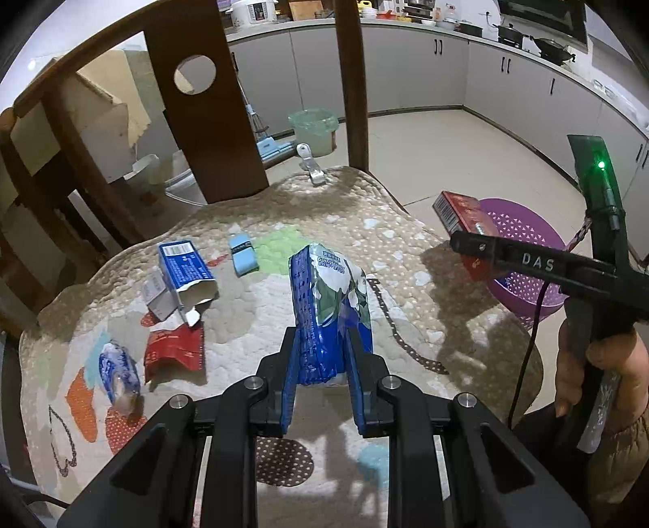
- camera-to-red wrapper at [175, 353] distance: 19.2 cm.
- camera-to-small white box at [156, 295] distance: 23.9 cm.
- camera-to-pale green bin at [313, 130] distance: 111.5 cm.
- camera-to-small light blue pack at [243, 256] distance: 28.2 cm.
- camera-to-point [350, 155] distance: 33.8 cm.
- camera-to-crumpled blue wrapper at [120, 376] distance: 17.2 cm.
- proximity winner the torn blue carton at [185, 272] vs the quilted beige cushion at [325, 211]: The torn blue carton.
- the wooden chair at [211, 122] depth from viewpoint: 24.1 cm.
